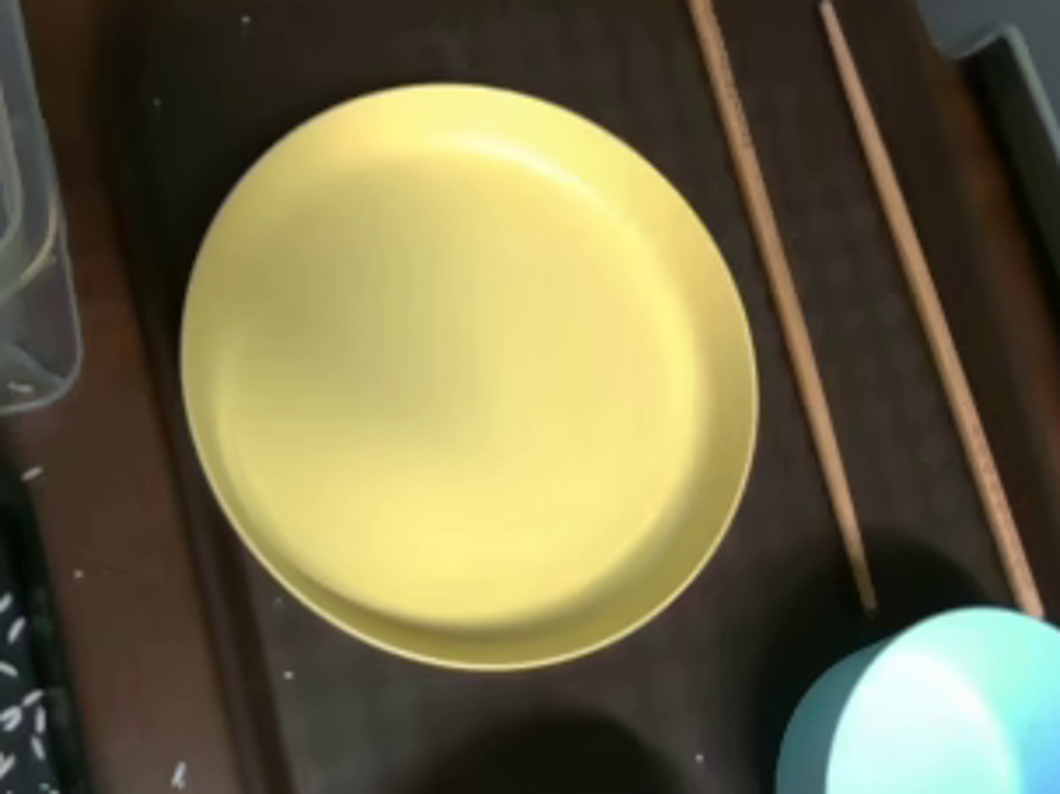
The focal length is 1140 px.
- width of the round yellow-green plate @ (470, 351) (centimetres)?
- That'd be about 18.3cm.
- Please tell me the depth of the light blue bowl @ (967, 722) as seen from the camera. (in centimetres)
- It's 37.9cm away.
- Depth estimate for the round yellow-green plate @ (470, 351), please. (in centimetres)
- Roughly 36.6cm from the viewpoint.
